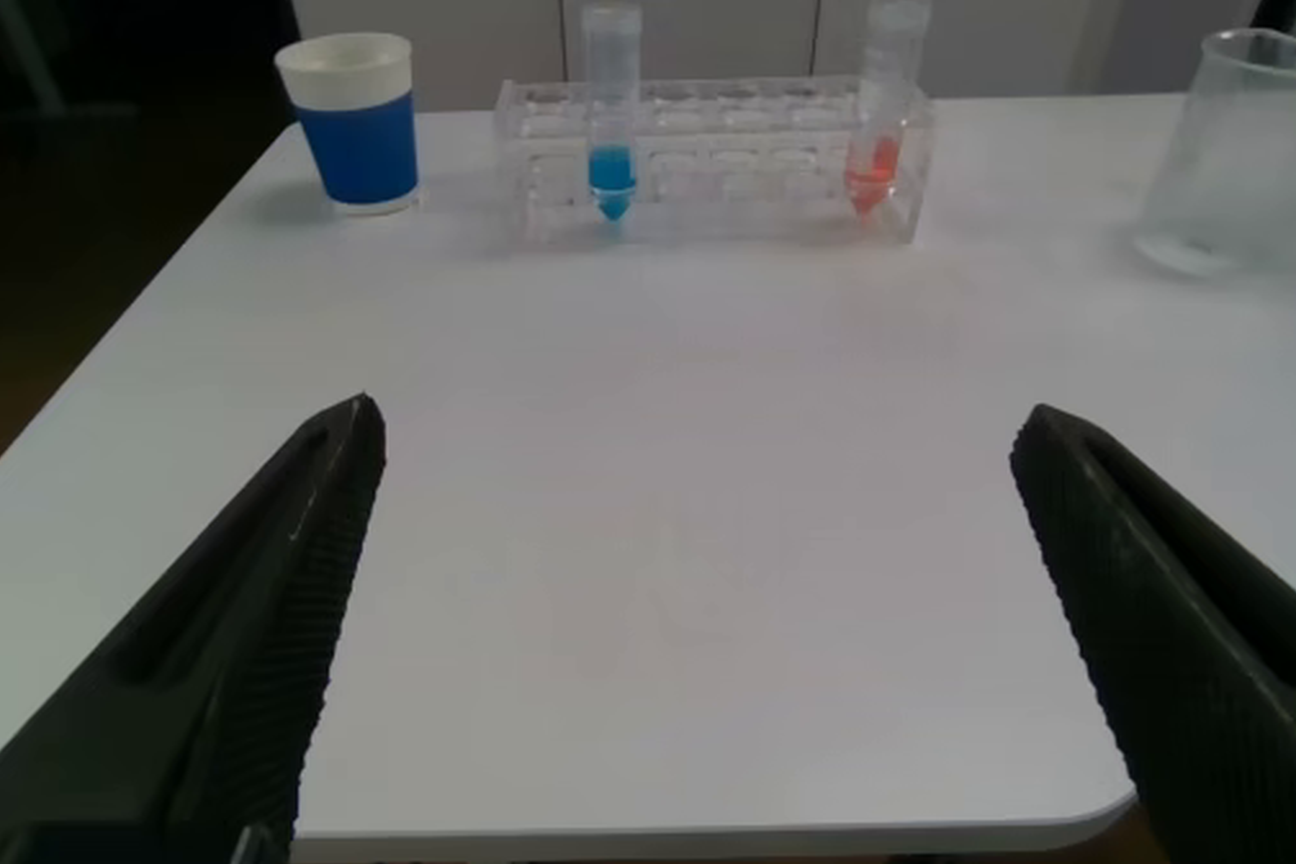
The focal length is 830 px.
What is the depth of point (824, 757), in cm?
24.1
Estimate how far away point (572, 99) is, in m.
0.497
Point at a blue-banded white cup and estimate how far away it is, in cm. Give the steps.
Position in the image: (345, 70)
Edge pixels: (303, 127), (413, 121)
Size in pixels = sqrt((413 - 303)**2 + (127 - 121)**2) = 110 px
Actual size ~ 6.4 cm
Depth = focal length * actual size / size in pixels = 830 * 6.4 / 110 = 48.3 cm
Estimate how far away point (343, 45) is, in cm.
50.0
